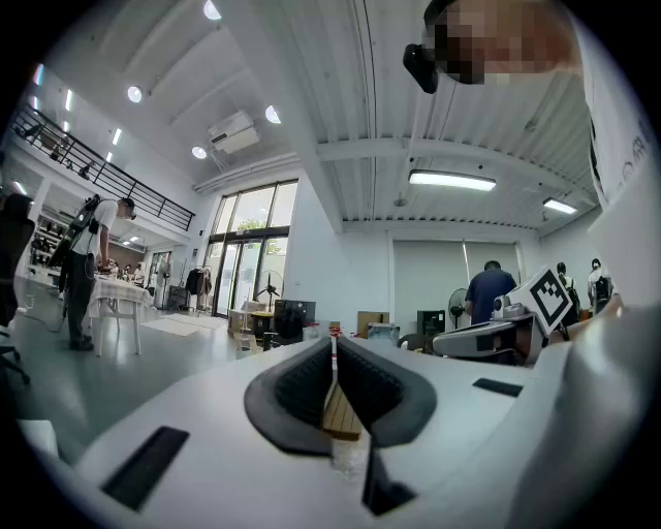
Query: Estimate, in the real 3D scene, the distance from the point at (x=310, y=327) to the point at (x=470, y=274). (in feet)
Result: 11.3 feet
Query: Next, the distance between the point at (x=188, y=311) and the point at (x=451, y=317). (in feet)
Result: 22.0 feet
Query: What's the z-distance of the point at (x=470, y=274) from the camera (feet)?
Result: 8.9 feet
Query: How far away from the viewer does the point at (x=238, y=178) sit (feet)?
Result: 14.8 feet
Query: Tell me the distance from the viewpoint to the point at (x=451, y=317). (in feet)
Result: 7.7 feet
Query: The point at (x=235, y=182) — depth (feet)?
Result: 15.0 feet
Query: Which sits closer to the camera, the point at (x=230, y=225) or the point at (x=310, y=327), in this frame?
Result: The point at (x=310, y=327)
